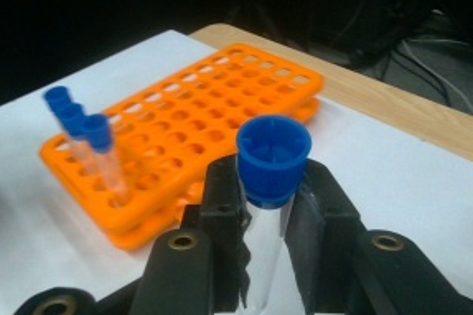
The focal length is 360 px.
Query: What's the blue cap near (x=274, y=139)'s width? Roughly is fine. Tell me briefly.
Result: The blue cap near (x=274, y=139): about 13 millimeters.
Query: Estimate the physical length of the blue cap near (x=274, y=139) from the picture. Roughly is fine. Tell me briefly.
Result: Roughly 19 millimeters.
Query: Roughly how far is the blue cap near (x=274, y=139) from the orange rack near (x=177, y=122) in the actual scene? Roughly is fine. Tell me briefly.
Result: approx 243 millimeters
